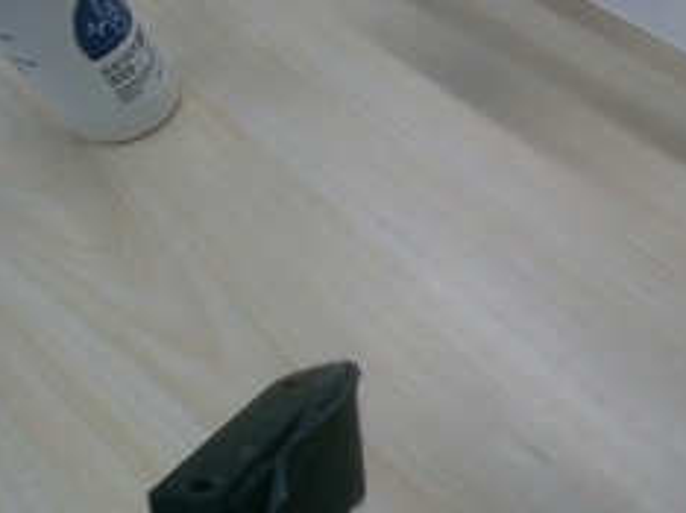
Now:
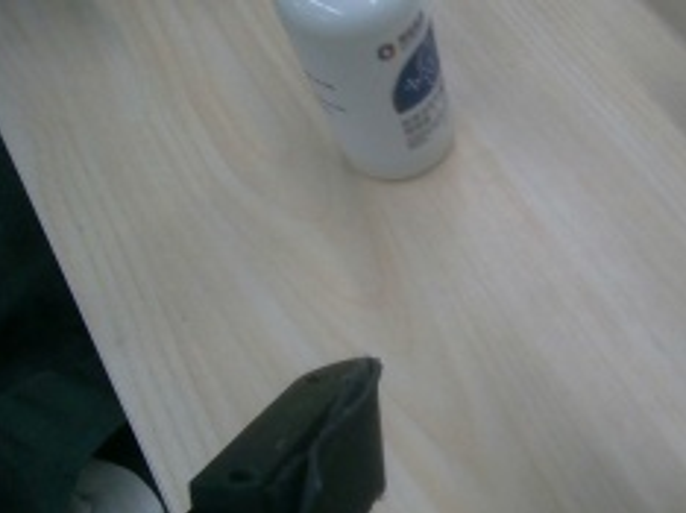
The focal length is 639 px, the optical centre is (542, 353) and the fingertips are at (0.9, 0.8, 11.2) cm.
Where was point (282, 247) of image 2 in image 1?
[16, 218]
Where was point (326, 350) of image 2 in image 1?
[67, 296]
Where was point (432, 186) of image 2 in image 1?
[163, 142]
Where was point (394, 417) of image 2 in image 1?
[135, 335]
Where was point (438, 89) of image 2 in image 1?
[134, 39]
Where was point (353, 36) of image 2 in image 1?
out of view
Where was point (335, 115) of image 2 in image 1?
[32, 74]
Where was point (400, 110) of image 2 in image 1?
[93, 58]
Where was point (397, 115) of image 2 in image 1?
[92, 63]
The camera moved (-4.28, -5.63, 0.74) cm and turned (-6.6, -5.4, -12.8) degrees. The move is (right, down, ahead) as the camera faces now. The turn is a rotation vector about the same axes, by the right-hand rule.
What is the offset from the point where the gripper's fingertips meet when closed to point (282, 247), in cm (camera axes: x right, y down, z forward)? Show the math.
Same point in image 1: (16, 218)
Lens distortion: small
With the camera's turn undone = (16, 218) rotated by (6.6, 5.4, 12.8) degrees = (140, 46)
Disparity in y = 46 − 247 = -201 px
Pixels from centre = 46 − 353 = -307 px
Depth = (focal length × move down − pixels from centre × move ahead) / disparity = (639 × (-5.63) − (-307) × 0.74) / (-201) = (-3597.57 − (-227.18)) / (-201) = -3370.39 / (-201) = 16.8 cm
Right of the camera = (x − centre x) × depth / focal length = (282 − 542) × 16.8 / 639 = -6.8 cm
Down from the camera = (y − centre y) × depth / focal length = (247 − 353) × 16.8 / 639 = -2.8 cm
Offset = (right, down, depth) − fingertips = (-6.8, -2.8, 16.8) − (0.9, 0.8, 11.2) = (-7.7, -3.6, 5.6) cm
Is that point where the fingertips would close? no
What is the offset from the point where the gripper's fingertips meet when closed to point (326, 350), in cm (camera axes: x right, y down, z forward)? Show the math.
Same point in image 1: (67, 296)
Lens distortion: small
With the camera's turn undone = (67, 296) rotated by (6.6, 5.4, 12.8) degrees = (175, 133)
Disparity in y = 133 − 350 = -217 px
Pixels from centre = 133 − 353 = -220 px
Depth = (focal length × move down − pixels from centre × move ahead) / disparity = (639 × (-5.63) − (-220) × 0.74) / (-217) = (-3597.57 − (-162.8)) / (-217) = -3434.77 / (-217) = 15.8 cm
Right of the camera = (x − centre x) × depth / focal length = (326 − 542) × 15.8 / 639 = -5.3 cm
Down from the camera = (y − centre y) × depth / focal length = (350 − 353) × 15.8 / 639 = -0.1 cm
Offset = (right, down, depth) − fingertips = (-5.3, -0.1, 15.8) − (0.9, 0.8, 11.2) = (-6.2, -0.9, 4.6) cm
Is that point where the fingertips would close? no
